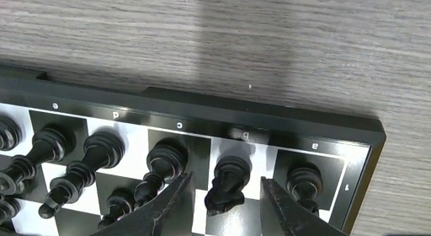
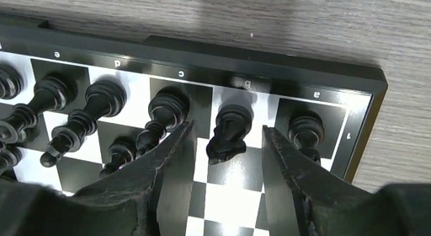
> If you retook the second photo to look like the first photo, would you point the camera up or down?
Up
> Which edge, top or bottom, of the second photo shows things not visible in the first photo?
Bottom
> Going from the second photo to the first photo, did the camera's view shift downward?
No
